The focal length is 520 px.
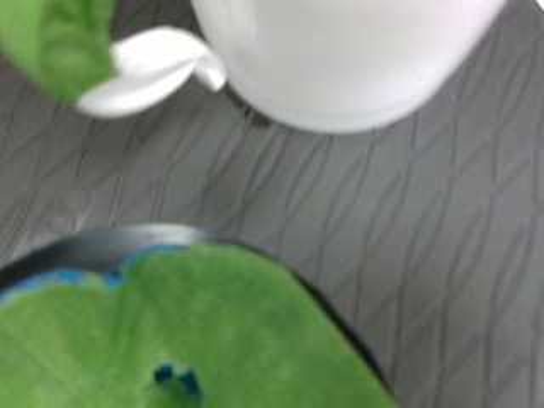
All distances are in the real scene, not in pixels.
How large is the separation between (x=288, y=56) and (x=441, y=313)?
0.209 ft

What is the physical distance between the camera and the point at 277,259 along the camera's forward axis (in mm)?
117

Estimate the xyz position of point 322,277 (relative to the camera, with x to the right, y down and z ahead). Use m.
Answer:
(0.009, 0.017, 0.116)

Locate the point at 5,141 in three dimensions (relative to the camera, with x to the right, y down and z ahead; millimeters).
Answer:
(-64, -14, 123)

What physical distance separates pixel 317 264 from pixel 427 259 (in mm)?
25

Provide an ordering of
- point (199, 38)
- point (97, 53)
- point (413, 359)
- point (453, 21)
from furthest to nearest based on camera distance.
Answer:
point (199, 38) > point (413, 359) > point (453, 21) > point (97, 53)

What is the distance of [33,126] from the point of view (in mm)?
124

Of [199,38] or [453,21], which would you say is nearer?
[453,21]

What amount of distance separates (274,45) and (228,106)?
0.117 feet

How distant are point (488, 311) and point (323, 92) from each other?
0.059 meters

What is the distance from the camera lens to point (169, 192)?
12.1cm

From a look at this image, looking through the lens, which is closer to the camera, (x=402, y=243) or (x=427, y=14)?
(x=427, y=14)

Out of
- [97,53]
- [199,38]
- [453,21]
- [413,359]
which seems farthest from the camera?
[199,38]

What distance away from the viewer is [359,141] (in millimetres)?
124

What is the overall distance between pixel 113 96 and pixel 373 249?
67mm

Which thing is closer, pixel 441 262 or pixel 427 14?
pixel 427 14

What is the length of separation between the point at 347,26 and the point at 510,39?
0.069 meters

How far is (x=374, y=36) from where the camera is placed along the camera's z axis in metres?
0.086

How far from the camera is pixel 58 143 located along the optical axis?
4.86 inches

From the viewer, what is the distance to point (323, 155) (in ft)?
0.405

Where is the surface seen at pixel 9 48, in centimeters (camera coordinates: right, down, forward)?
(-3.1, -1.8, 6.0)

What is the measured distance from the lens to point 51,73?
6.2cm

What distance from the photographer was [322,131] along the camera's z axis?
124mm
